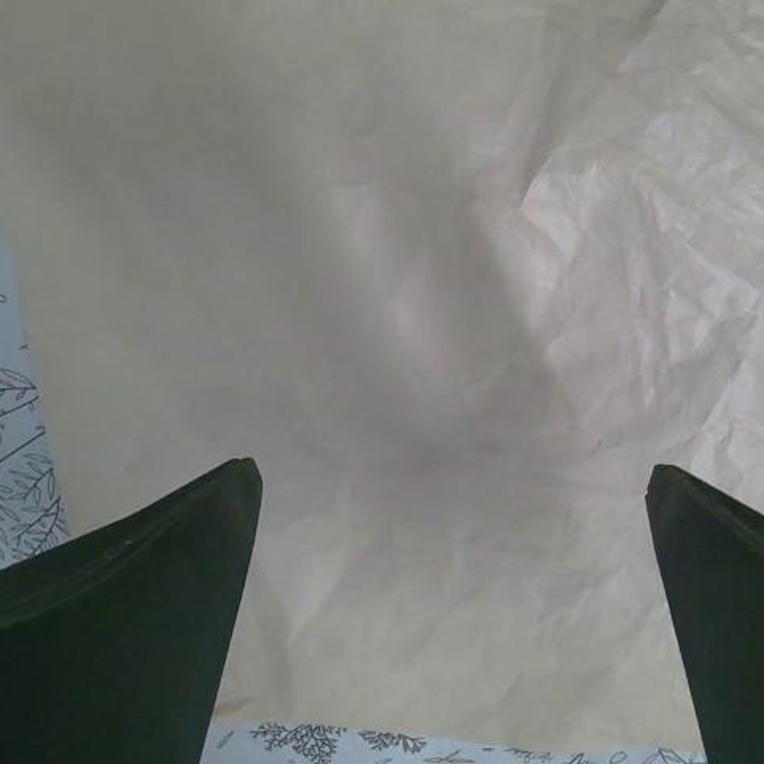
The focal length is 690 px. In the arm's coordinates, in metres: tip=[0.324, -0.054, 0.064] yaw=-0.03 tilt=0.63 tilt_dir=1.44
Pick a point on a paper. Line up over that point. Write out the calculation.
Paper: at (465, 253)
Going straight down, the gripper lands at: (444, 407)
Offset right in the image ~ 0.007 m
Offset up in the image ~ 0.045 m
Image right, in the arm's axes = (cos(yaw), sin(yaw)) = (cos(-0.03), sin(-0.03)) = (1.000, -0.030)
Image up, in the arm's axes = (-sin(yaw), cos(yaw)) = (0.030, 1.000)
Move = offset right * image right + offset up * image up = 0.007 * (1.000, -0.030) + 0.045 * (0.030, 1.000) = (0.008, 0.045) m
Goal = tip + move = (0.324, -0.054) + (0.008, 0.045) = (0.332, -0.009) m
Length of the move = sqrt(0.008**2 + 0.045**2) = 0.046 m
Lined up to begin with (within 0.02 m)? 0.046 >= 0.02, so no
